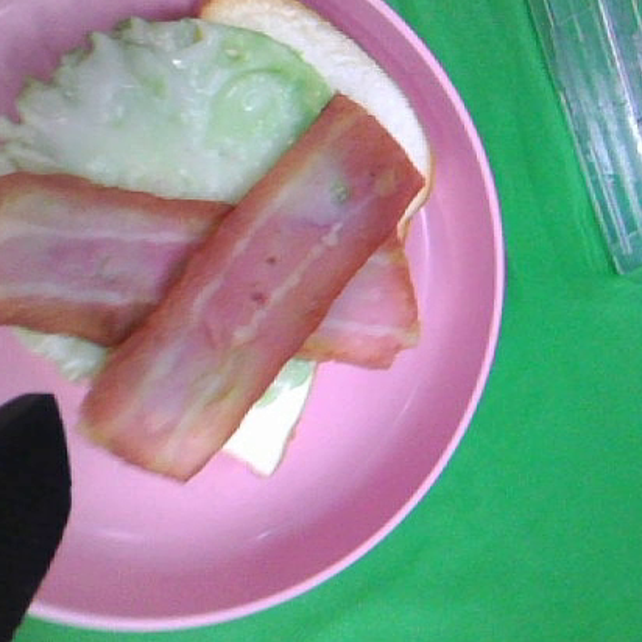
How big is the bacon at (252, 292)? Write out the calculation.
True span ≈ 12.4 cm
Edges: (119, 456), (386, 130)
Span in pixels = √((386 - 119)² + (456 - 130)²) = 421 px
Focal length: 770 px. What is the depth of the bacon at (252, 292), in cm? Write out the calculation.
Depth = focal length × true span / span in pixels = 770 × 12.4 / 421 = 22.7 cm
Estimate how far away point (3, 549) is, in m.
0.101
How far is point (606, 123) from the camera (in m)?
0.332
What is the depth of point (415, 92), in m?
0.260
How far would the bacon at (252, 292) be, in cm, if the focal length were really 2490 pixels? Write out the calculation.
Depth = focal length × true span / span in pixels = 2490 × 12.4 / 421 = 73.3 cm
